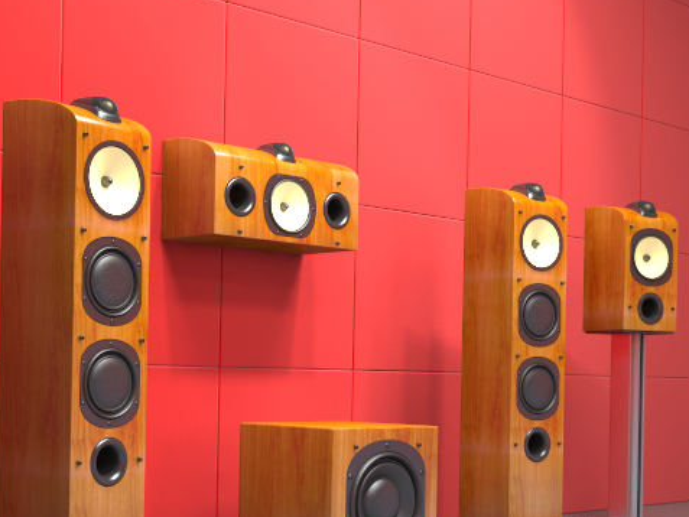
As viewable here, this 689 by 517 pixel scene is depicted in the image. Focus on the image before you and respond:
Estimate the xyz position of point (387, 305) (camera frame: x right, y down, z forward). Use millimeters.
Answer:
(134, 146, 3966)

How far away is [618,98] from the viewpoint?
4.85m

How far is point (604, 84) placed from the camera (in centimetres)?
480

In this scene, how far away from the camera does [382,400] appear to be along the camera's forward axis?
3927 mm

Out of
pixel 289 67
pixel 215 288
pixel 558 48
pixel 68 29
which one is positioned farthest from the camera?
pixel 558 48

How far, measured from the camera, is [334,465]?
296 cm

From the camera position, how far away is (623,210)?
4024 millimetres

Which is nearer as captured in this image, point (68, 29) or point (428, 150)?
point (68, 29)

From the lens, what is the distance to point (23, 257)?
2675 millimetres

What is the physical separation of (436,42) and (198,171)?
1195 millimetres

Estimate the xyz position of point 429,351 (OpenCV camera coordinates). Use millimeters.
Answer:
(273, 298, 4082)

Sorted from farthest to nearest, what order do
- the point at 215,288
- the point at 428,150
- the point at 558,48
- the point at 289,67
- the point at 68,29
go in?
the point at 558,48, the point at 428,150, the point at 289,67, the point at 215,288, the point at 68,29

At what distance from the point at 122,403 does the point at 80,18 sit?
1.11 metres

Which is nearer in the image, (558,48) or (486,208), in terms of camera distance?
(486,208)

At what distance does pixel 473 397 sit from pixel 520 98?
1.24m

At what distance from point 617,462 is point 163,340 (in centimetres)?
156

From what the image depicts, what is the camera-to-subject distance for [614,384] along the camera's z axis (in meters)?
4.08

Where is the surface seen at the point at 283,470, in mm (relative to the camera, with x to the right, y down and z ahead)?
(-147, 512, 3079)

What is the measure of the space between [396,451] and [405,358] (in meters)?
0.92

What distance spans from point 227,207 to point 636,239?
140 centimetres

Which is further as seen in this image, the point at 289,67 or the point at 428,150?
the point at 428,150

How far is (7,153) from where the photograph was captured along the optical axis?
2.73m

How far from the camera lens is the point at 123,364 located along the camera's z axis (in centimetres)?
267
